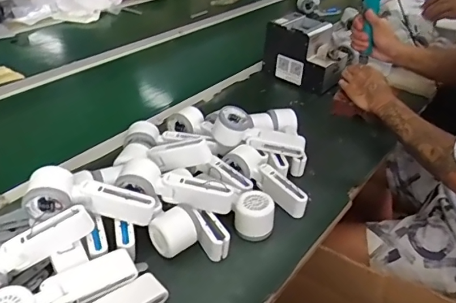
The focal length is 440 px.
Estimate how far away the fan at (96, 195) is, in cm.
60.2
